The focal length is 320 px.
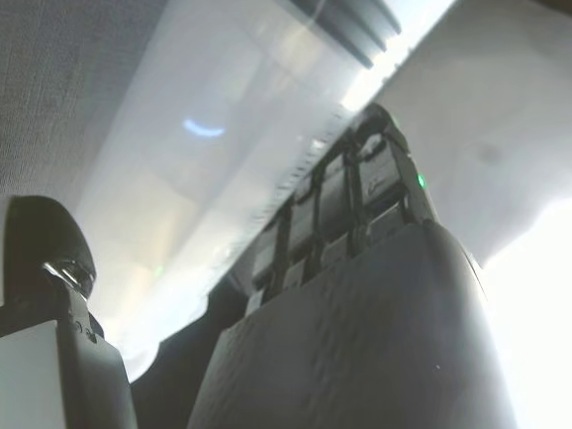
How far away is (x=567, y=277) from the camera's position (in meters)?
0.426

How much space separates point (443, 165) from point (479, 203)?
0.071 meters

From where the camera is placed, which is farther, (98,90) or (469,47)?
(469,47)

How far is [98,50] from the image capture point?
0.105 metres

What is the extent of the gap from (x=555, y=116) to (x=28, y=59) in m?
0.494

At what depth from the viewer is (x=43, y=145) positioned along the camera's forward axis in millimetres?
117

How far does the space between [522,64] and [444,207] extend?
0.626 feet

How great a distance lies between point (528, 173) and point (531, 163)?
0.041 feet

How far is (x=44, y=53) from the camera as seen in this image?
0.314ft

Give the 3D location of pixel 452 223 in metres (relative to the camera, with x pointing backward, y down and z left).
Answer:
(-0.449, 0.013, -0.233)

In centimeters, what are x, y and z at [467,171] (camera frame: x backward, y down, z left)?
(-42.1, -5.5, -23.7)

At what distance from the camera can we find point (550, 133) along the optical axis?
15.14 inches

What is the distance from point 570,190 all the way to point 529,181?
0.049 meters

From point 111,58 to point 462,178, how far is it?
0.429 metres

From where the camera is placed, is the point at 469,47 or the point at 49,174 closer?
the point at 49,174

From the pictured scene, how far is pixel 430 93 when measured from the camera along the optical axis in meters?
0.409

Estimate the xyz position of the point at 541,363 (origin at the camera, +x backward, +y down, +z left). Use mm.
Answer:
(-466, 225, -388)

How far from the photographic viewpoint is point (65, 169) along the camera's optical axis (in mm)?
132

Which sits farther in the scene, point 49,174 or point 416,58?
point 416,58

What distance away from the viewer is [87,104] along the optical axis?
4.61 inches

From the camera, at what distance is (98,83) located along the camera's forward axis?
0.114m
